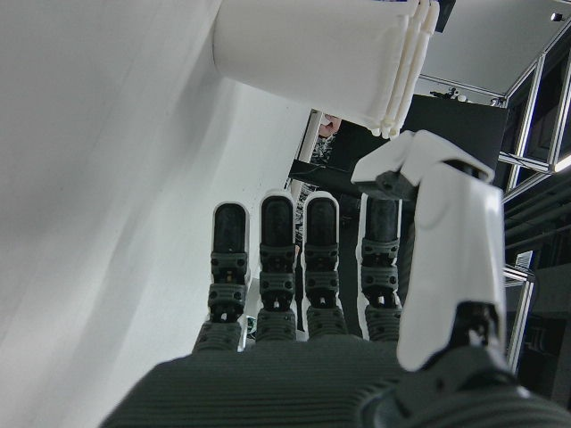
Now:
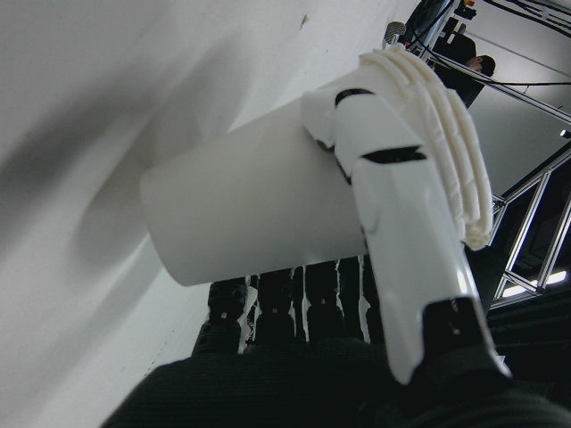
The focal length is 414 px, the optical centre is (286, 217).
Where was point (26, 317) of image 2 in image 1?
[214, 94]
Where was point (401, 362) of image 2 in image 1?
on the gripper
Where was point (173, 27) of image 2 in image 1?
out of view
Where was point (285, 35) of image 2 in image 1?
out of view
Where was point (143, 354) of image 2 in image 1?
[249, 182]
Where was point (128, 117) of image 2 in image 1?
out of view
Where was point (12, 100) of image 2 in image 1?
out of view
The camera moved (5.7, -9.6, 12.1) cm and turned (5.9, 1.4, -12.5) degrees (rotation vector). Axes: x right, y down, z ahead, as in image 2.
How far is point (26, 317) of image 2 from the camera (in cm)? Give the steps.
Same point in image 1: (214, 94)
Lens distortion: small
Corrected for the turn = (214, 94) rotated by (-5.9, -1.4, 12.5) degrees = (229, 125)
Parallax in x = 229 − 26 = 203 px
Pixels from centre = 229 − 286 = -57 px
Depth = (focal length × move right − pixels from centre × move ahead) / parallax = (414 × 5.7 − (-57) × 12.1) / 203 = (2359.8 − (-689.7)) / 203 = 3049.5 / 203 = 15.0 cm
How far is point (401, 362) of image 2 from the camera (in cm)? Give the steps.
Same point in image 1: it moves with the camera, so can't triangulate
Estimated depth ≈ 8.2 cm
